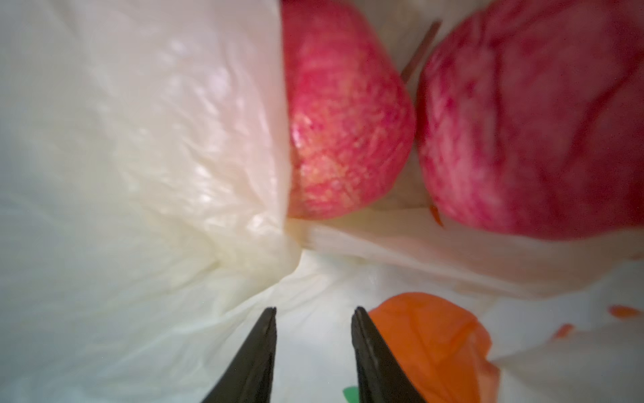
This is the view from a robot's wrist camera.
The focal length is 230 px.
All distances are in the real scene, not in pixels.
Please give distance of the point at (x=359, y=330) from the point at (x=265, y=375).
37 millimetres.
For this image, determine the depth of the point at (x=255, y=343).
74 millimetres.
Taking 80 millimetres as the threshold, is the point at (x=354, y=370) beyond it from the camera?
Yes.
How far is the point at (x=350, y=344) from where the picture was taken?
182 millimetres.
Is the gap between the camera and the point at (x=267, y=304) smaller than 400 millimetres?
Yes.
